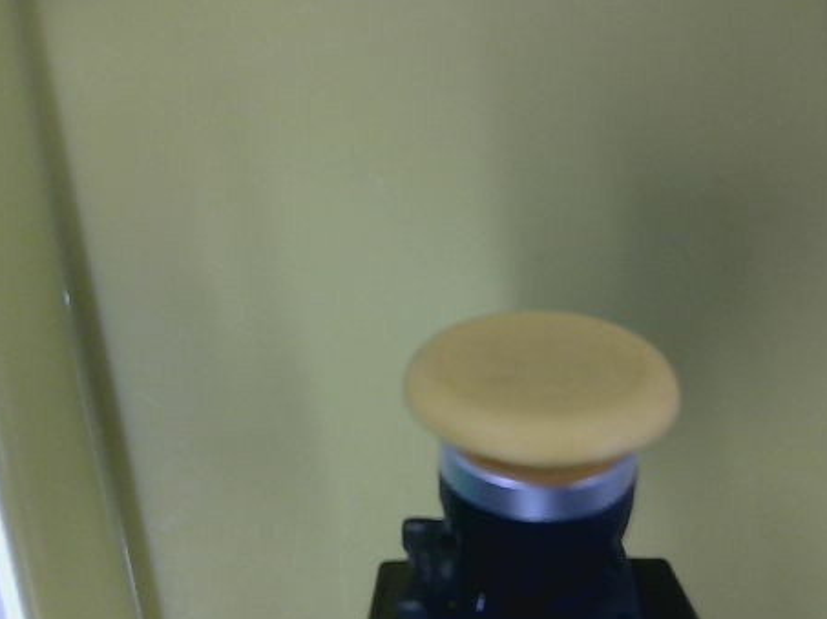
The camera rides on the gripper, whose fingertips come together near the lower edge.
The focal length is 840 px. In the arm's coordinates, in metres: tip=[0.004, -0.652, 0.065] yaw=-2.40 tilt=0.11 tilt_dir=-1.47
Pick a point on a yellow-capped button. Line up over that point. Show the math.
Yellow-capped button: at (543, 388)
Going straight down, the gripper lands at: (524, 616)
Error right in the picture ≈ 0.000 m
Error up in the picture ≈ 0.046 m
Picture right, in the arm's axes = (cos(yaw), sin(yaw)) = (cos(-2.40), sin(-2.40)) = (-0.737, -0.675)
Picture up, in the arm's axes = (-sin(yaw), cos(yaw)) = (0.675, -0.737)
Move = error right · picture right + error up · picture up = 0.000 · (-0.737, -0.675) + 0.046 · (0.675, -0.737) = (0.031, -0.034) m
Target = tip + move = (0.004, -0.652) + (0.031, -0.034) = (0.035, -0.686) m
Length of the move = √(0.031² + (-0.034)²) = 0.046 m
Lined up to begin with (within 0.02 m)? 0.046 ≥ 0.02, so no
